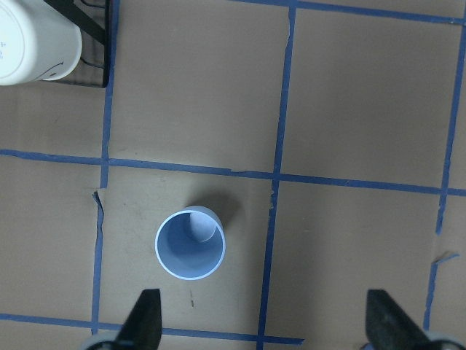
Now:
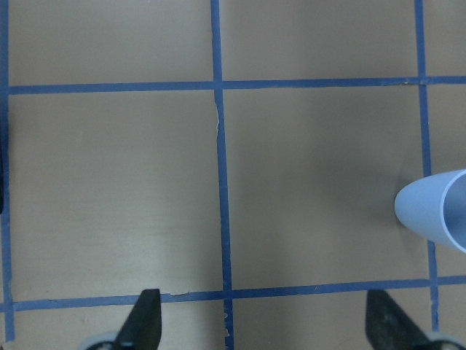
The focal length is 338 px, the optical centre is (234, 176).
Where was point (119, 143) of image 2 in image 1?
[206, 42]
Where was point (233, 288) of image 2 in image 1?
[281, 172]
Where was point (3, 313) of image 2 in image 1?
[100, 166]
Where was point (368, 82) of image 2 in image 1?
[419, 17]
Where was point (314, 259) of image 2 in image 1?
[350, 159]
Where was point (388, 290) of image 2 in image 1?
[405, 193]
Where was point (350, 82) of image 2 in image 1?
[404, 15]
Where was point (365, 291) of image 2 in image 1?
[386, 190]
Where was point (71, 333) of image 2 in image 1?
[151, 188]
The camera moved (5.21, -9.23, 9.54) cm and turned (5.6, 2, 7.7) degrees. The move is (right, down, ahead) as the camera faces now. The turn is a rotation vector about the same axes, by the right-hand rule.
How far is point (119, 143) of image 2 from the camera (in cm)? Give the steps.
In image 1: (206, 42)
Lens distortion: small
Corrected for the turn = (206, 42) rotated by (-5.6, -2, -7.7) degrees = (180, 84)
Parallax in x = 180 - 119 = 61 px
Pixels from centre = 180 - 234 = -54 px
Depth = (focal length * move right - pixels from centre * move ahead) / parallax = (338 * 5.21 - (-54) * 9.54) / 61 = (1760.98 - (-515.16)) / 61 = 2276.14 / 61 = 37.3 cm
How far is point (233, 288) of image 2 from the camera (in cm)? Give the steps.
In image 1: (281, 172)
Lens distortion: small
Corrected for the turn = (281, 172) rotated by (-5.6, -2, -7.7) degrees = (270, 199)
Parallax in y = 199 - 288 = -89 px
Pixels from centre = 199 - 176 = 23 px
Depth = (focal length * move down - pixels from centre * move ahead) / parallax = (338 * (-9.23) - 23 * 9.54) / (-89) = (-3119.74 - 219.42) / (-89) = -3339.16 / (-89) = 37.5 cm
